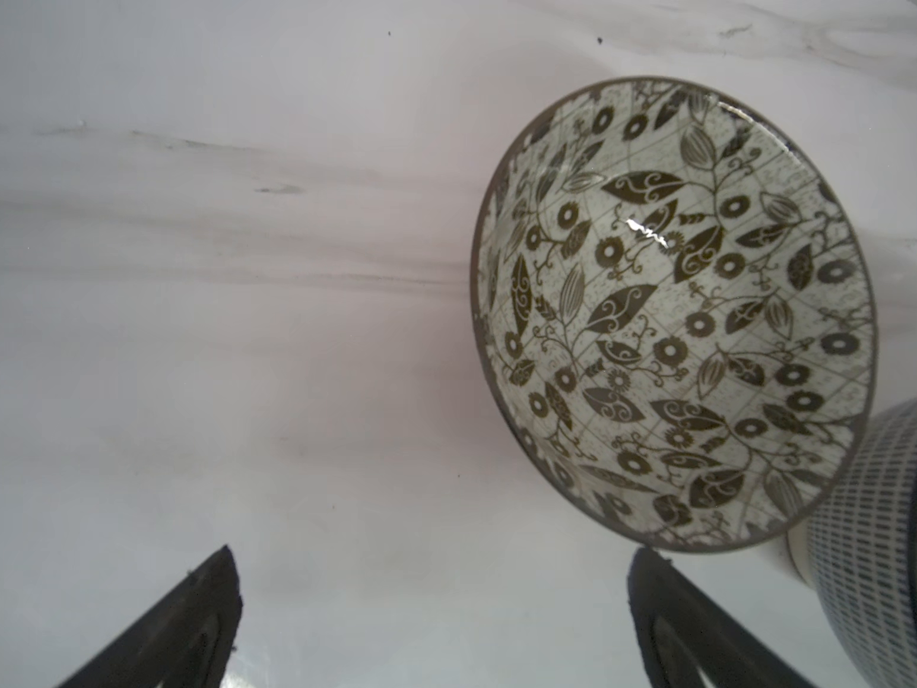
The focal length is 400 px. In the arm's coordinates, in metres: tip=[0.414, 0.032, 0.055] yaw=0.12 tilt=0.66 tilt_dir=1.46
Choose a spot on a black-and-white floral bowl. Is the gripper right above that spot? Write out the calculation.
Black-and-white floral bowl: pixel (672, 309)
Spot straight below the gripper: (415, 527)
Offset right in the picture ≈ 0.092 m
Offset up in the picture ≈ 0.070 m
Picture right, in the arm's axes = (cos(yaw), sin(yaw)) = (cos(0.12), sin(0.12)) = (0.993, 0.120)
Picture up, in the arm's axes = (-sin(yaw), cos(yaw)) = (-0.120, 0.993)
Move = offset right · picture right + offset up · picture up = 0.092 · (0.993, 0.120) + 0.070 · (-0.120, 0.993) = (0.083, 0.081) m
New position = tip + move = (0.414, 0.032) + (0.083, 0.081) = (0.497, 0.113) m
Length of the move = √(0.083² + 0.081²) = 0.116 m
Lined up (within 0.02 m)? 0.116 ≥ 0.02, so no
